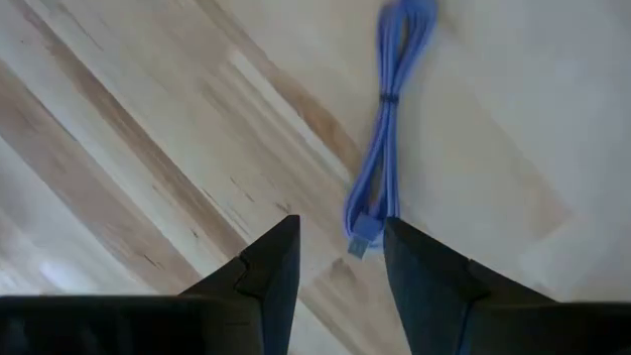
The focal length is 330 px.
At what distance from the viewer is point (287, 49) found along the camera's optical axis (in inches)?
8.36

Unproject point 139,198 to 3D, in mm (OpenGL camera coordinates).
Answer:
(-129, -15, -238)

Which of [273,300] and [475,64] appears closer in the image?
[273,300]

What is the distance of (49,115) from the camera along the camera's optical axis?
9.39 inches

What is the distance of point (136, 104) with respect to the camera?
229mm

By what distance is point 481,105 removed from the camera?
0.664 feet

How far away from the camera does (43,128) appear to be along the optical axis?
0.789 ft

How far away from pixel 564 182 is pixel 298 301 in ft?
0.626

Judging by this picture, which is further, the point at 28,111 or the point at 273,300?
the point at 28,111

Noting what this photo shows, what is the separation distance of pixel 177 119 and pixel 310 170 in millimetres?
100

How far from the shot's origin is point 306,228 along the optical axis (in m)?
0.225

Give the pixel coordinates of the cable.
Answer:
(389, 128)

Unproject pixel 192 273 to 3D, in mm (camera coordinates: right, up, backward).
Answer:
(-91, -71, -240)

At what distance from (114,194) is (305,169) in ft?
0.475

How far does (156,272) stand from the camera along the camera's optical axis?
0.800ft

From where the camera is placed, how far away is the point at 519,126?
0.660ft

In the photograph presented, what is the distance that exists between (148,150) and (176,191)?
0.115 ft

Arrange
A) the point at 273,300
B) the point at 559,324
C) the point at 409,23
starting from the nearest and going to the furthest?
the point at 559,324 < the point at 273,300 < the point at 409,23
